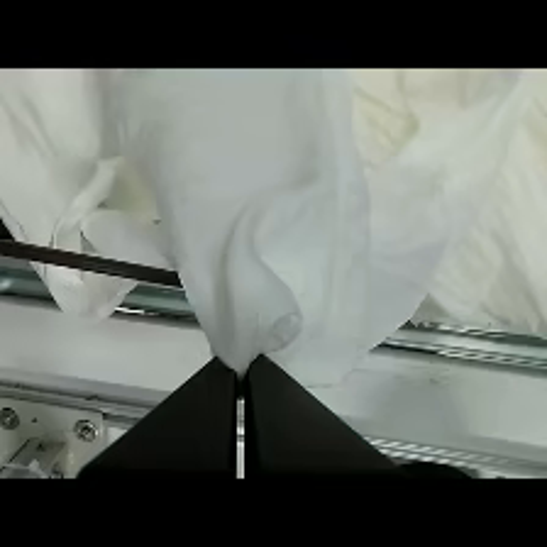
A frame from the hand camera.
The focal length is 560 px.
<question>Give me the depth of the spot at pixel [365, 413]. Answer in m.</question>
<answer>The camera is separated from the spot at pixel [365, 413] by 0.455 m.</answer>
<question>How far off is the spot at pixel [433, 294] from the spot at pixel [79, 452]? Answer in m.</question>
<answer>The estimated distance from the spot at pixel [433, 294] to the spot at pixel [79, 452] is 0.340 m.</answer>
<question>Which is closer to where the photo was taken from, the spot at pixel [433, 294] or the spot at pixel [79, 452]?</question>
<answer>Weighing the spot at pixel [433, 294] against the spot at pixel [79, 452] for camera distance, the nearer is the spot at pixel [433, 294].</answer>
